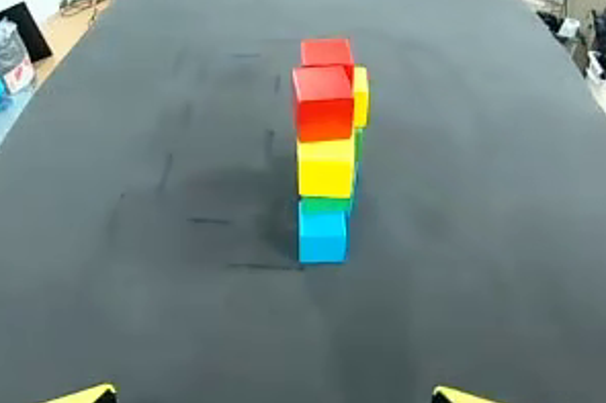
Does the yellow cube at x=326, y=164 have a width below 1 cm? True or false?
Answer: false
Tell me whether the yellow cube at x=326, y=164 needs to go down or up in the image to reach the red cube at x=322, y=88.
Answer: up
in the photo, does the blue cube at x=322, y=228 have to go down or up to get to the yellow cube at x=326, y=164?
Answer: up
